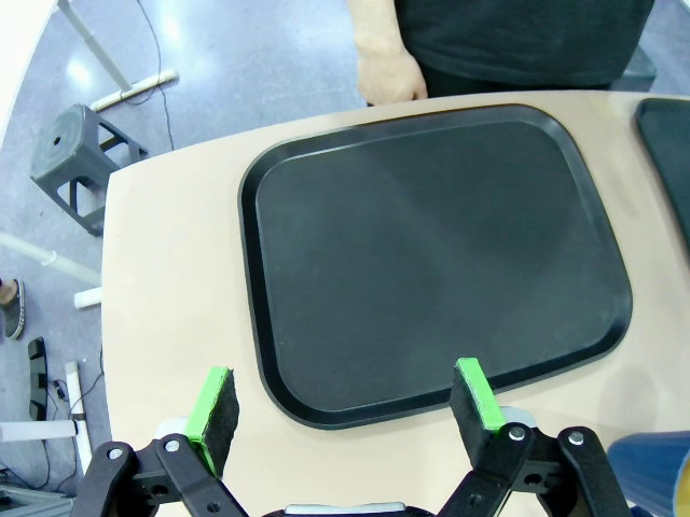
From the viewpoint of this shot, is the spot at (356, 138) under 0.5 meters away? Yes
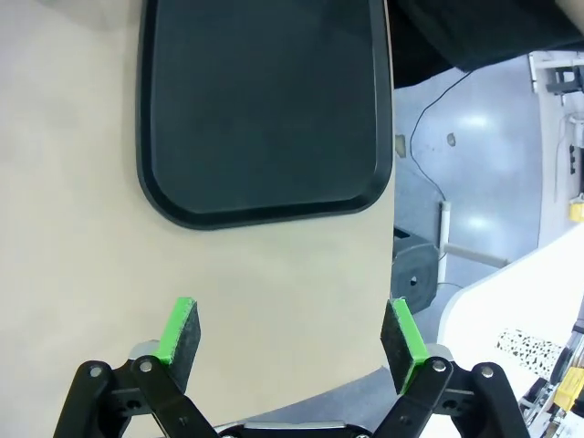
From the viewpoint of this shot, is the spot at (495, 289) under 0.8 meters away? Yes
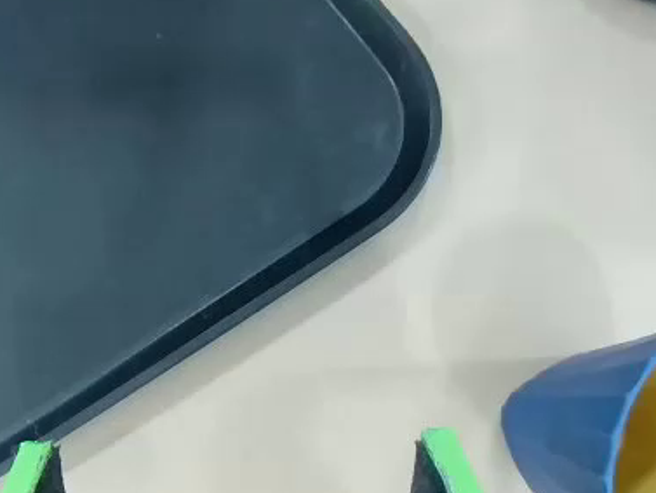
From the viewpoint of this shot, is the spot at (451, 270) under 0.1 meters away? No
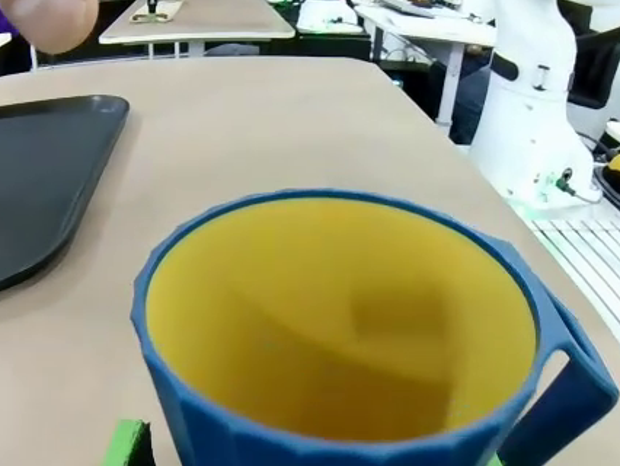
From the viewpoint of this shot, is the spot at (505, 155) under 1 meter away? Yes
